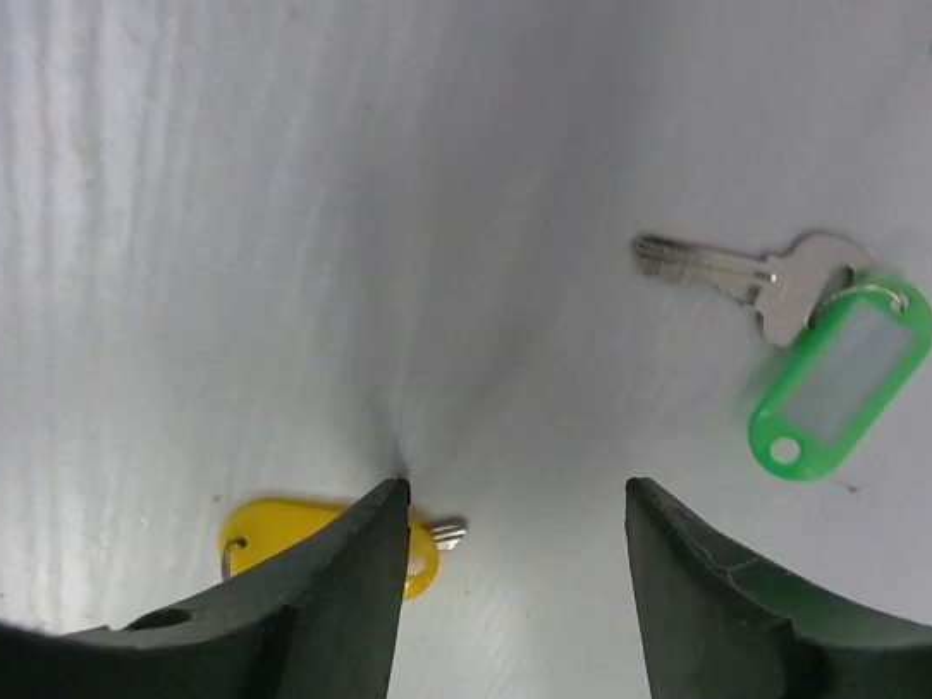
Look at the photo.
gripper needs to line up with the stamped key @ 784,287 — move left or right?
Right.
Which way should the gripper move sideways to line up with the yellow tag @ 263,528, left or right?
Left.
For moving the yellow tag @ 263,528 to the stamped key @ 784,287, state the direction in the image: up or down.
Up.
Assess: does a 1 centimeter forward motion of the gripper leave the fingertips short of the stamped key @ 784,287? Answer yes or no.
Yes.
